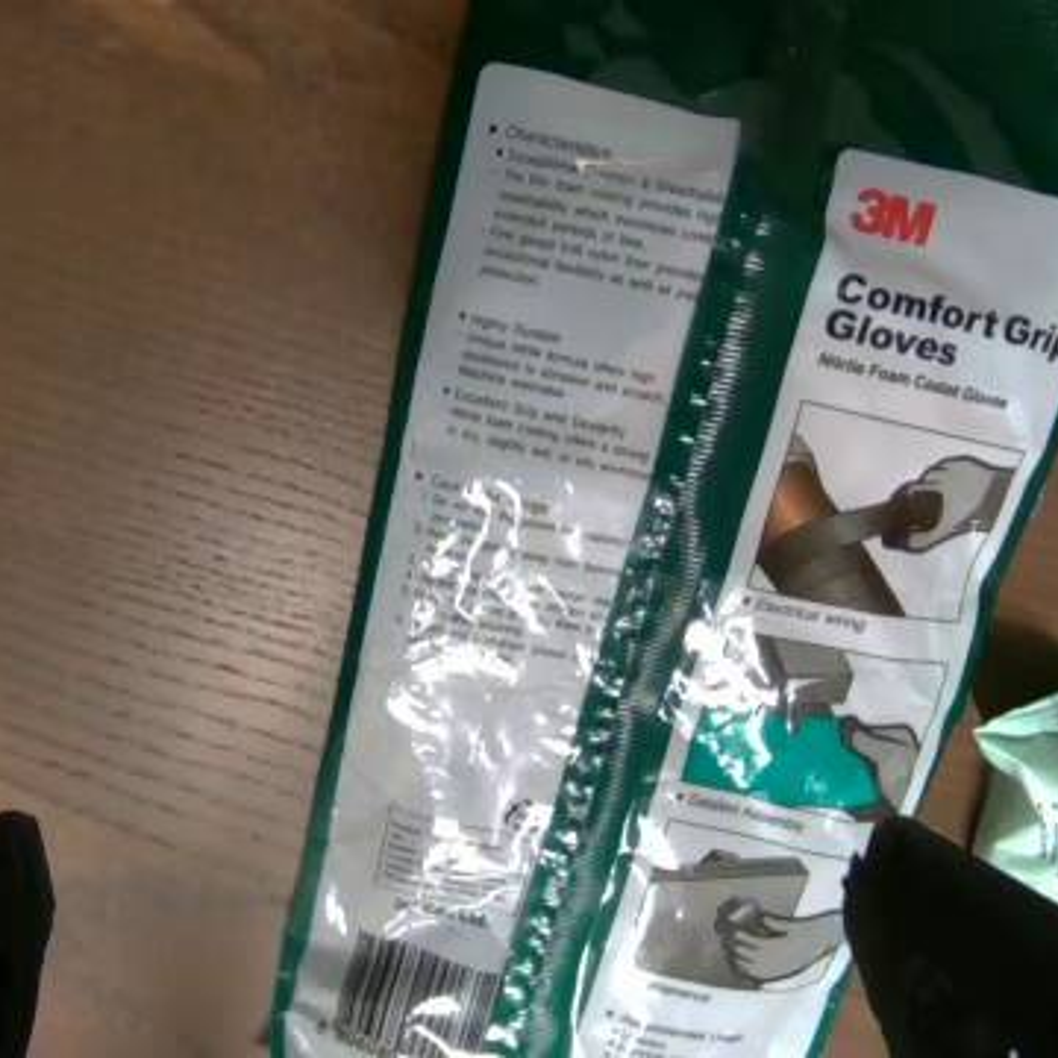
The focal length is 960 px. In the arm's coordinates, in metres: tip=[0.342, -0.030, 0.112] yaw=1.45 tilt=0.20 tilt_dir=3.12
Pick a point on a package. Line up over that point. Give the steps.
Package: pixel (797, 210)
Spot straight below the gripper: (448, 561)
Offset right in the picture ≈ 0.064 m
Offset up in the picture ≈ 0.070 m
Picture right, in the arm's axes = (cos(yaw), sin(yaw)) = (cos(1.45), sin(1.45)) = (0.121, 0.993)
Picture up, in the arm's axes = (-sin(yaw), cos(yaw)) = (-0.993, 0.121)
Move = offset right × picture right + offset up × picture up = 0.064 × (0.121, 0.993) + 0.070 × (-0.993, 0.121) = (-0.062, 0.072) m
Goal = tip + move = (0.342, -0.030) + (-0.062, 0.072) = (0.280, 0.042) m
Distance to move = √((-0.062)² + 0.072²) = 0.095 m
Already lined up (within 0.02 m)? 0.095 ≥ 0.02, so no
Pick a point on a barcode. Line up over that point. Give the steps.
Barcode: pixel (412, 1000)
Spot straight below the gripper: (448, 561)
Offset right in the picture ≈ -0.008 m
Offset up in the picture ≈ -0.111 m
Picture right, in the arm's axes = (cos(yaw), sin(yaw)) = (cos(1.45), sin(1.45)) = (0.121, 0.993)
Picture up, in the arm's axes = (-sin(yaw), cos(yaw)) = (-0.993, 0.121)
Move = offset right × picture right + offset up × picture up = -0.008 × (0.121, 0.993) + (-0.111) × (-0.993, 0.121) = (0.109, -0.021) m
Goal = tip + move = (0.342, -0.030) + (0.109, -0.021) = (0.451, -0.051) m
Distance to move = √(0.109² + (-0.021)²) = 0.111 m
Already lined up (within 0.02 m)? 0.111 ≥ 0.02, so no
